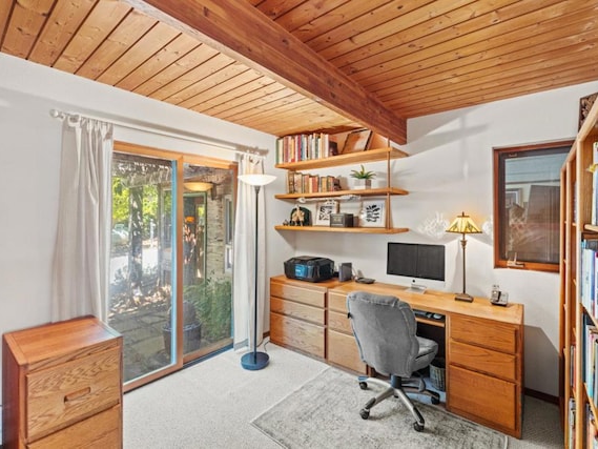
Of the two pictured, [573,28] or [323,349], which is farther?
[323,349]

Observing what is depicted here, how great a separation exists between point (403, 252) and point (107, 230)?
250 centimetres

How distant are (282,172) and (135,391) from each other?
8.60 feet

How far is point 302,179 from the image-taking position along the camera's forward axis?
3.54 metres

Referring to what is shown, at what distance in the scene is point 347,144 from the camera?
326 centimetres

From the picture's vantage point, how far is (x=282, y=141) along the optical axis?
3.64 metres

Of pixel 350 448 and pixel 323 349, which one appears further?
pixel 323 349

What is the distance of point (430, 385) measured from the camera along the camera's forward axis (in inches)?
103

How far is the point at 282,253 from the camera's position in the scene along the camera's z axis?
12.4 ft

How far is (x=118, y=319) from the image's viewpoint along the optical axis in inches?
101

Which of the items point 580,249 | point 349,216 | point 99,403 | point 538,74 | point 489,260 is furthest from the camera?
point 349,216

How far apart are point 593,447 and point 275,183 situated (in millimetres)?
3187

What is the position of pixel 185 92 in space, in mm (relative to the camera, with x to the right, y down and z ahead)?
(-899, -1049, 2424)

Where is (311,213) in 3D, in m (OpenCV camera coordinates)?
(0.15, -0.13, 3.69)

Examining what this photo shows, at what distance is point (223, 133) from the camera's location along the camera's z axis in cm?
315

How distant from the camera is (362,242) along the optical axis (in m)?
3.34

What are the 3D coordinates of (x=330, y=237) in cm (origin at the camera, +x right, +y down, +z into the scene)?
(37, 15, 359)

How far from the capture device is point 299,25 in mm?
1558

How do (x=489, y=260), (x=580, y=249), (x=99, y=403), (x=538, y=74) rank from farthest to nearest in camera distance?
(x=489, y=260) → (x=538, y=74) → (x=99, y=403) → (x=580, y=249)

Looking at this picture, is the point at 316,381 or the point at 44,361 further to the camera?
the point at 316,381

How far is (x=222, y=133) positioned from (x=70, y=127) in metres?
1.32

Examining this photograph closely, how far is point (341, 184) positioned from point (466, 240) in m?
1.38

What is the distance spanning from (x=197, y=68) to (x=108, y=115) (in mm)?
845
